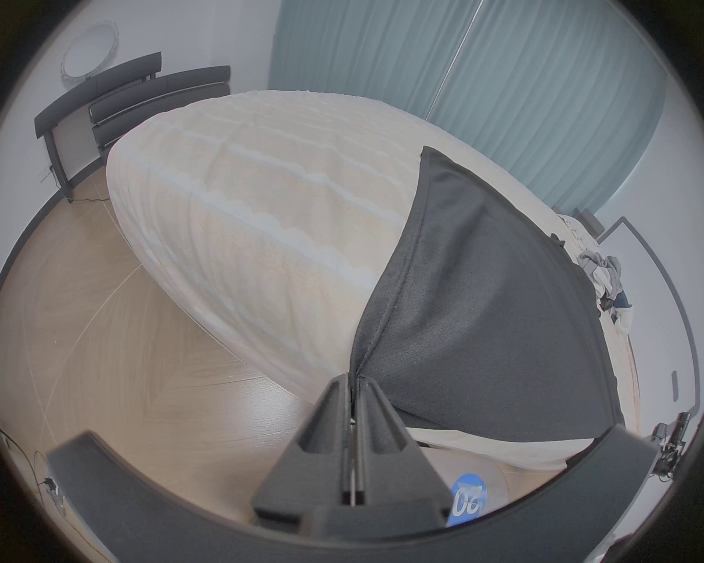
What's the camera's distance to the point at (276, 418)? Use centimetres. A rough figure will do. 39cm
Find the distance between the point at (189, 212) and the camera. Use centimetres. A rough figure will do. 13cm
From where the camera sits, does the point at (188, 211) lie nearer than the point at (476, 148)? yep
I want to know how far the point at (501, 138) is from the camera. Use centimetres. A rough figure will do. 98cm
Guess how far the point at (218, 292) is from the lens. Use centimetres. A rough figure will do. 14cm
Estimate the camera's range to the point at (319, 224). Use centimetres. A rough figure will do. 14cm
